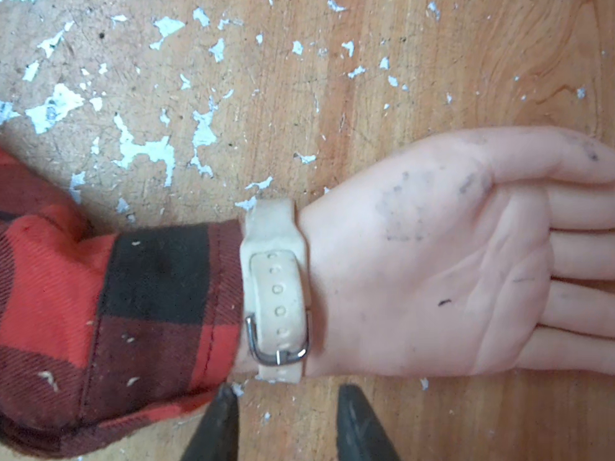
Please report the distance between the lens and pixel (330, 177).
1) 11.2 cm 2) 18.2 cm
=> 2
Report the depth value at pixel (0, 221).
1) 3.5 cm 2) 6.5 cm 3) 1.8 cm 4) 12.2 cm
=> 4
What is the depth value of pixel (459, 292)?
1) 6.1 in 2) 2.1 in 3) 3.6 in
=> 1
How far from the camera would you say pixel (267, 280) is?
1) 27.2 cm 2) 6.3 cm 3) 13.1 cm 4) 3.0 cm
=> 3
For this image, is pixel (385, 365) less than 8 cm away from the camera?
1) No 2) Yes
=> 1
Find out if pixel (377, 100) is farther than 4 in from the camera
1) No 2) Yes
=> 2
